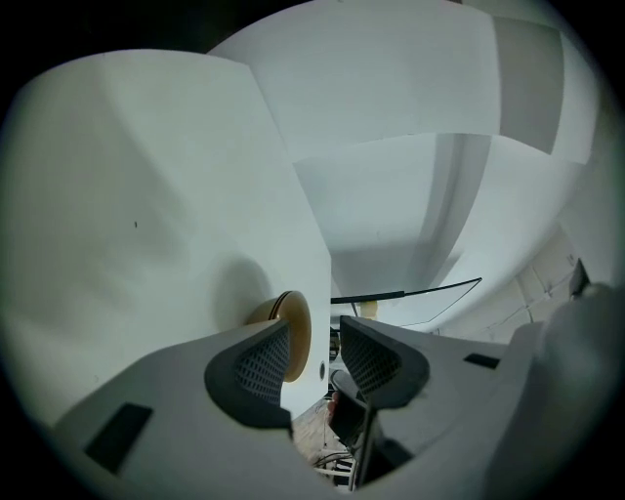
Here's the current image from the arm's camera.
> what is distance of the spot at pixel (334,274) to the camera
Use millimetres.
1217
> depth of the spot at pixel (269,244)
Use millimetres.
254
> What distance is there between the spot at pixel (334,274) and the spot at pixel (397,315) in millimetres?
672
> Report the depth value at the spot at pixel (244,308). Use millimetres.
178
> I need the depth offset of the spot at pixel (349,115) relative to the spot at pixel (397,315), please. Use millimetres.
-830
